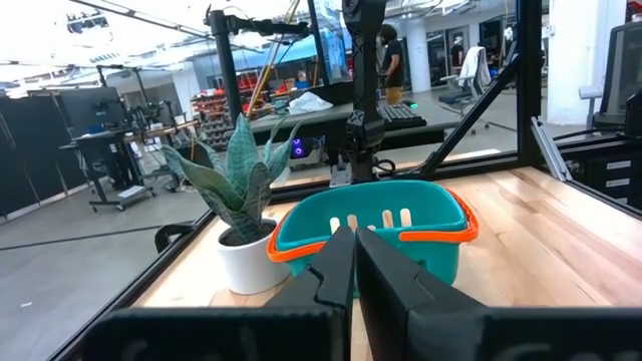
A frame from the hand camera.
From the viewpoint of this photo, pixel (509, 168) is 75.5 cm away.
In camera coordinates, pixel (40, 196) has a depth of 405.8 cm.
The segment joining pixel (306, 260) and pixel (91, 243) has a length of 332.7 cm.
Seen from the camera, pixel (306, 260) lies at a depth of 36.0 cm.
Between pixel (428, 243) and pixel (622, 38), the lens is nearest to pixel (428, 243).
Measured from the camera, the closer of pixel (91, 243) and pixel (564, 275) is pixel (564, 275).
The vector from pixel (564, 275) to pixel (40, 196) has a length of 533.2 cm.
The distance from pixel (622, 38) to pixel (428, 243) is 272.3 cm.
